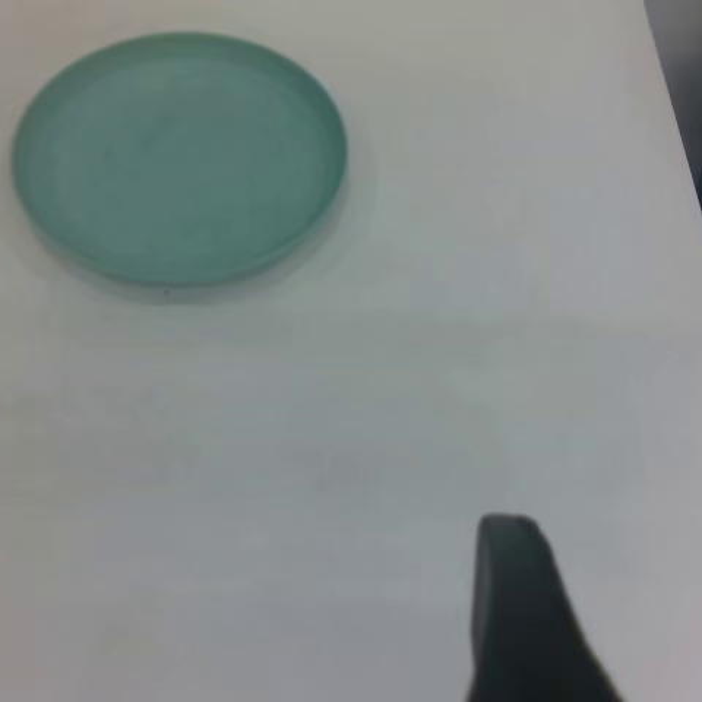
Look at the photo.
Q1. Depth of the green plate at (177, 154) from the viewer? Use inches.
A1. About 22.0 in

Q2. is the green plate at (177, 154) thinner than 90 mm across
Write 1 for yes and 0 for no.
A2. 0

